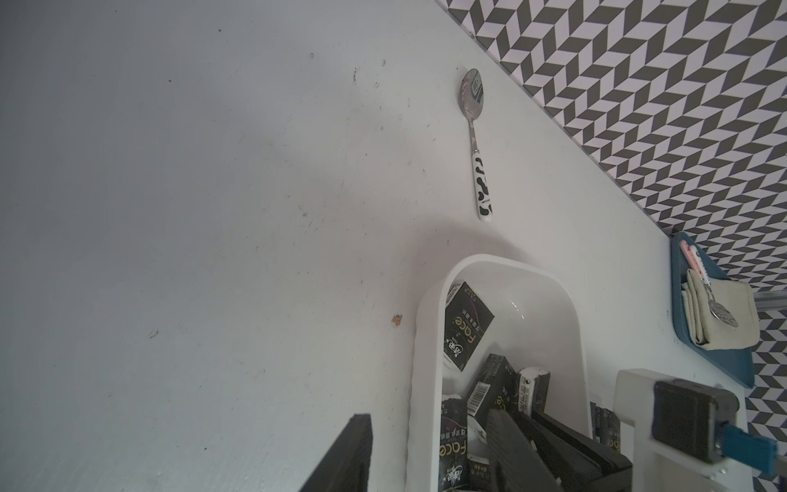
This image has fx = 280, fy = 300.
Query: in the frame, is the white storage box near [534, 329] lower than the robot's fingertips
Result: No.
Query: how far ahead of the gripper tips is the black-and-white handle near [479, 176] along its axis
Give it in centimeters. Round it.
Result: Around 28 centimeters.
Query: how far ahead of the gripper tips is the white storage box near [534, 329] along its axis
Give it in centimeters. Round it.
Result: Around 18 centimeters.
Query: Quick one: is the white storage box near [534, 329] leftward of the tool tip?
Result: No.
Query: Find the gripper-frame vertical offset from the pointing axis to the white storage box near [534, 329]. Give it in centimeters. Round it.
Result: 12 centimeters down.
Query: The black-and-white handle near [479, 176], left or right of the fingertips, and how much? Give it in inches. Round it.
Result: 4 inches to the right.
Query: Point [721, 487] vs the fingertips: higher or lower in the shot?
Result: Lower.
